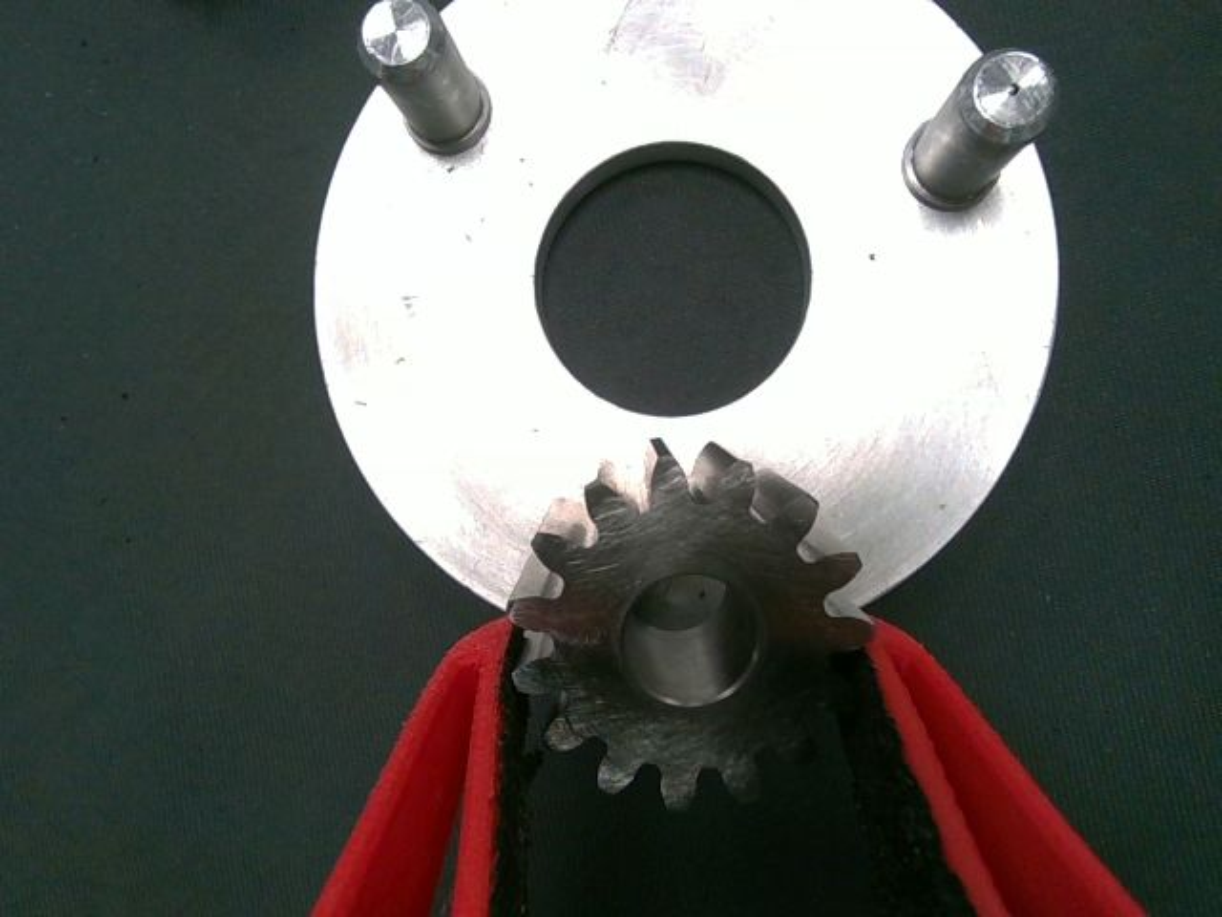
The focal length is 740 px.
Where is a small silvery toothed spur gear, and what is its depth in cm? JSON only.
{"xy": [707, 612], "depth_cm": 9.3}
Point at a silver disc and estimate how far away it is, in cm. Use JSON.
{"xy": [892, 411], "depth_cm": 13.0}
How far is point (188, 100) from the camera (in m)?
0.15
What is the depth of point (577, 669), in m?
0.08
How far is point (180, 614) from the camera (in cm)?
14.8
